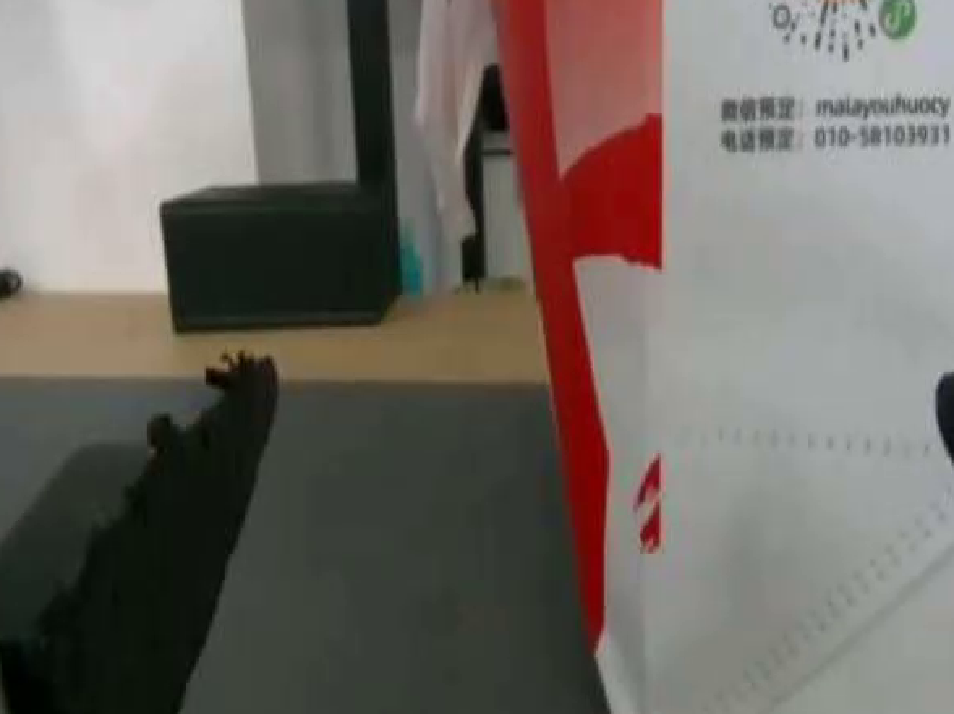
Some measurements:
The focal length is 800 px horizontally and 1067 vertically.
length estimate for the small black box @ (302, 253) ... 8 in
